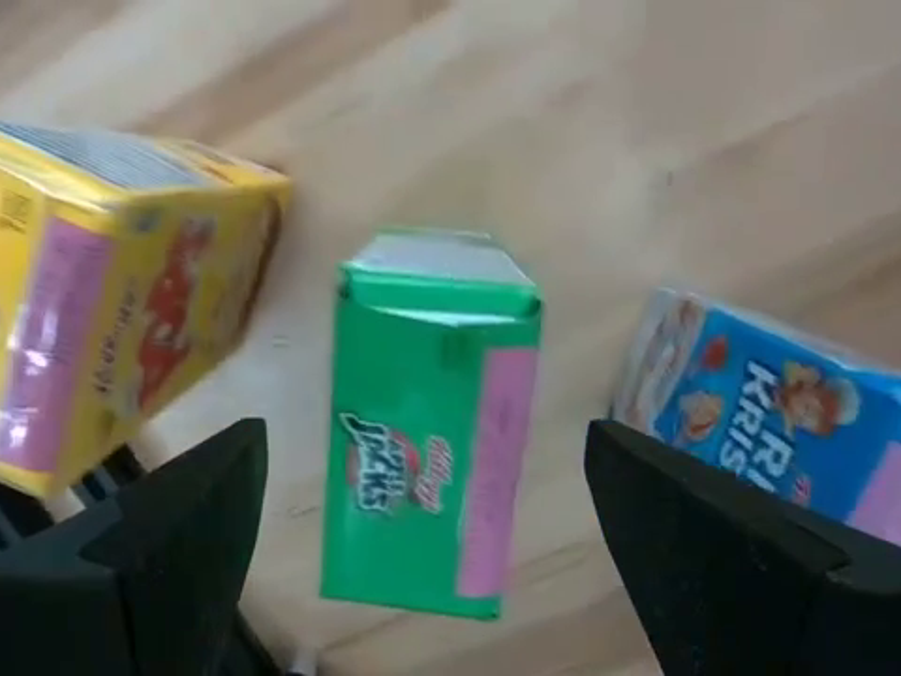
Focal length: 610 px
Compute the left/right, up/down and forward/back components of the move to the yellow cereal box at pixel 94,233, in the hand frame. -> 0.065 m left, 0.035 m up and 0.021 m forward
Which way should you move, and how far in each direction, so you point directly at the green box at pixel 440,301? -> 0.001 m right and 0.025 m up
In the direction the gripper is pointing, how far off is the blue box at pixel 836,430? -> 0.012 m
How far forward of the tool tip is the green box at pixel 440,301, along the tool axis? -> 0.009 m
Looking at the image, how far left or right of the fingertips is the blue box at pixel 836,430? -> 0.082 m right
